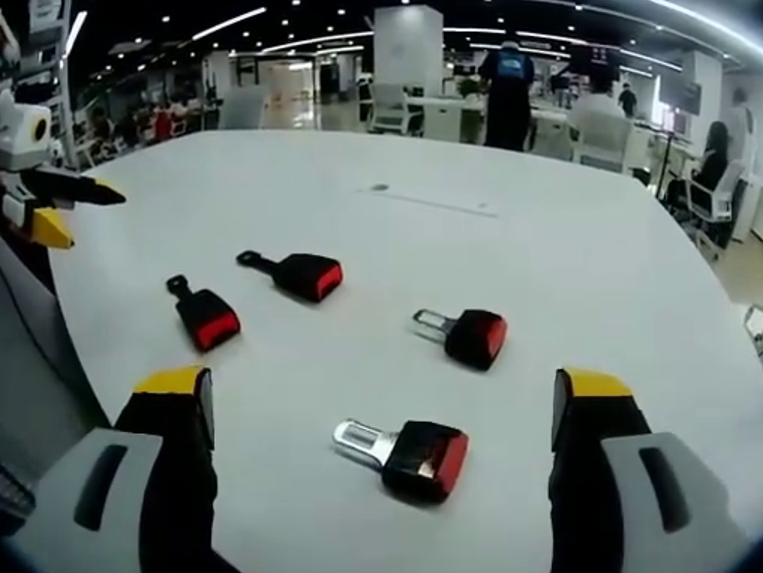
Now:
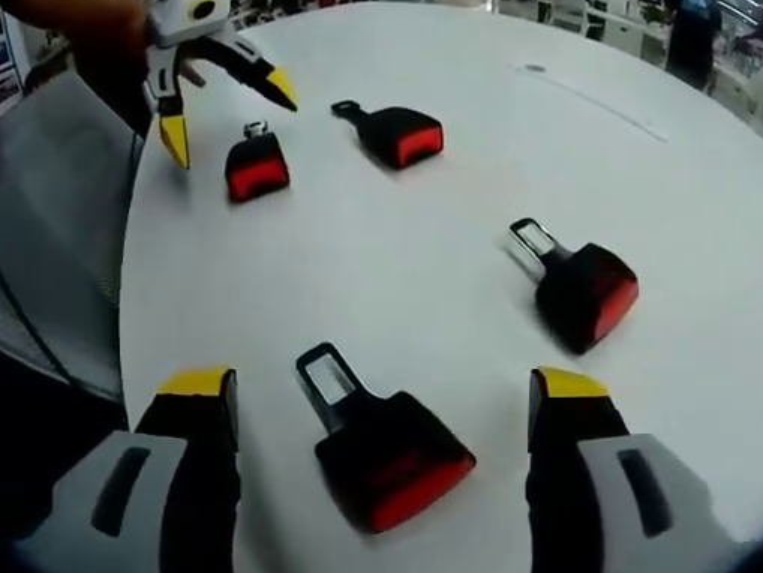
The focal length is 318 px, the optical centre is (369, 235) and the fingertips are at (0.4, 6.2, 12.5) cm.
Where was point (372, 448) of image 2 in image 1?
[414, 453]
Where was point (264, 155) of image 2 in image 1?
[215, 310]
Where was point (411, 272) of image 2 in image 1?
[363, 364]
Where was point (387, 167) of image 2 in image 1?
[308, 301]
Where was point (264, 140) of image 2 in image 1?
[203, 297]
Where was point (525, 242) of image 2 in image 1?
[425, 324]
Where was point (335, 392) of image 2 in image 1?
[368, 443]
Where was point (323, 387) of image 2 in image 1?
[358, 444]
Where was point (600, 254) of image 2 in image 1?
[475, 313]
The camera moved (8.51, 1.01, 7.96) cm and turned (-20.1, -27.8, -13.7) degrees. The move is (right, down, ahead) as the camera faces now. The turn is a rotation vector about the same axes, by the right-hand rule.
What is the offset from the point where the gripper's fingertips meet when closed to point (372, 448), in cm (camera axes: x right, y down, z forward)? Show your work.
Same point in image 1: (414, 453)
Lens distortion: large, but it mostly cancels out here
Without the rotation = (414, 453) rotated by (20.1, 27.8, 13.7) degrees = (529, 358)
Shift in x = 529 − 372 = 157 px
Pixels from centre = 529 − 369 = 160 px
Depth = (focal length × move right − pixels from centre × move ahead) / shift = (318 × 8.51 − 160 × 7.96) / 157 = (2706.18 − 1273.6) / 157 = 1432.58 / 157 = 9.1 cm
Right of the camera ≈ 0.1 cm
Down from the camera ≈ 7.3 cm
Offset = (right, down, depth) − fingertips = (0.1, 7.3, 9.1) − (0.4, 6.2, 12.5) = (-0.3, 1.1, -3.4) cm
Between the fingers? maybe
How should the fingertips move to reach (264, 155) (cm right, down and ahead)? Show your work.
Same point in image 1: (215, 310)
Lens distortion: too large to triangulate
Depth by eye ≈ 23.7 cm
Right of the camera ≈ -8.4 cm
Down from the camera ≈ -6.4 cm
Offset = (right, down, depth) − fingertips = (-8.4, -6.4, 23.7) − (0.4, 6.2, 12.5) = (-8.8, -12.6, 11.2) cm
Between the fingers? no
